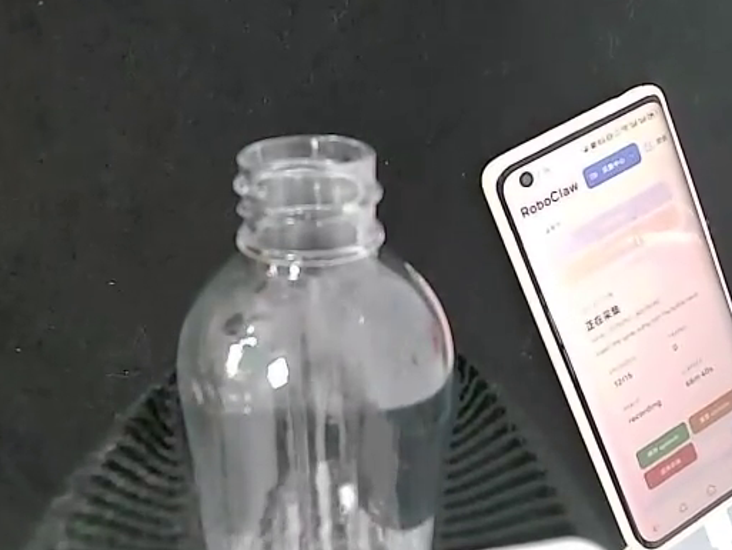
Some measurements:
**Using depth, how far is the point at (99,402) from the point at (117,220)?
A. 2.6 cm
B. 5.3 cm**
B

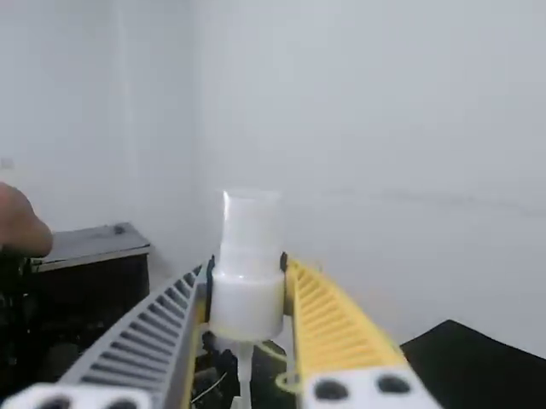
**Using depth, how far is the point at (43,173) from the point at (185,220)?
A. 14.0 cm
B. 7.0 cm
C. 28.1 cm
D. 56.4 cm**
D

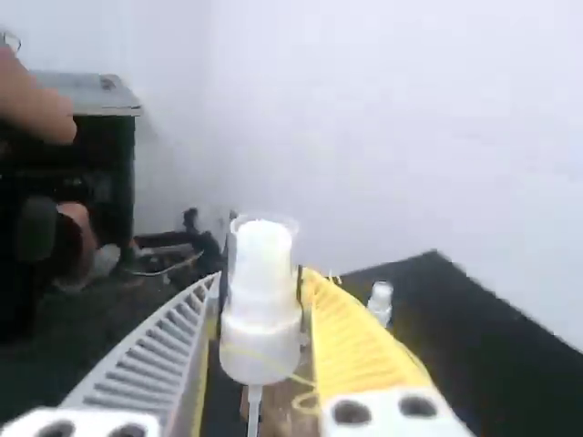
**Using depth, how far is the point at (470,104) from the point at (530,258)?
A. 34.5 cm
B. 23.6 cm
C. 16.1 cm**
B

